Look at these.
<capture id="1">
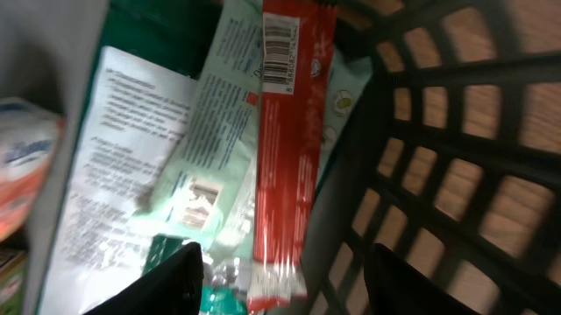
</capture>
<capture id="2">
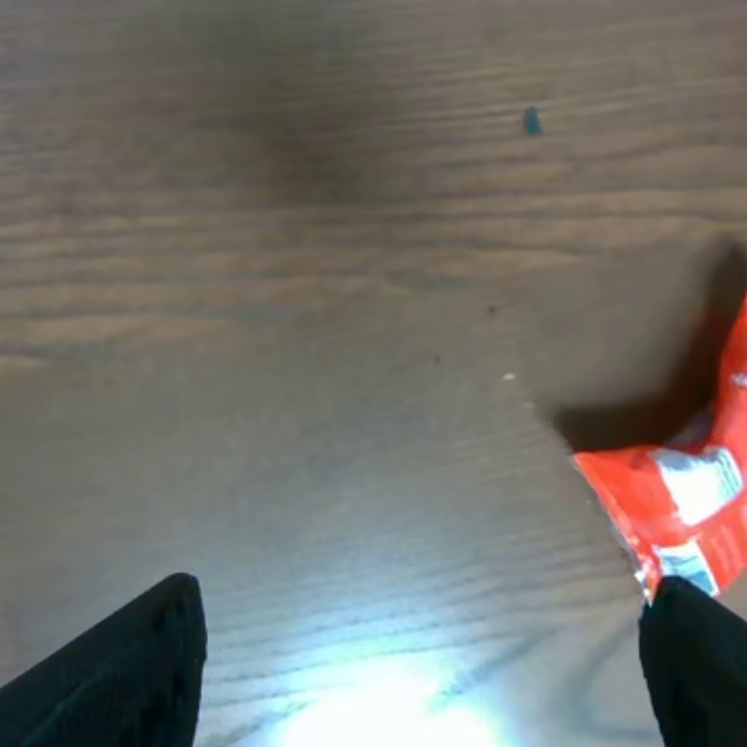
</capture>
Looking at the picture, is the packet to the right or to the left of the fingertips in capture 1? Left
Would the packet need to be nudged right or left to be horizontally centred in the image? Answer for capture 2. Left
